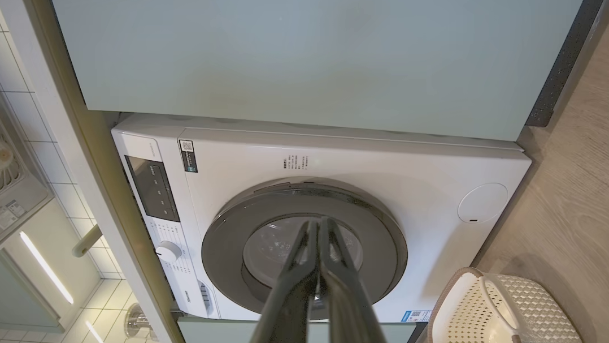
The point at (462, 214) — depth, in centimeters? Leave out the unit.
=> 63
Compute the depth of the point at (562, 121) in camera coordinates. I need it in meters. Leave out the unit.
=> 0.51
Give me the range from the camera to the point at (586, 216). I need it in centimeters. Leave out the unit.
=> 45
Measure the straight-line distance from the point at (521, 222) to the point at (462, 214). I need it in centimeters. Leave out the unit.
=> 13
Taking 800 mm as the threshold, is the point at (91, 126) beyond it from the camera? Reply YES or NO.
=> NO
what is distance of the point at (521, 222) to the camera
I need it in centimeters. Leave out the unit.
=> 61
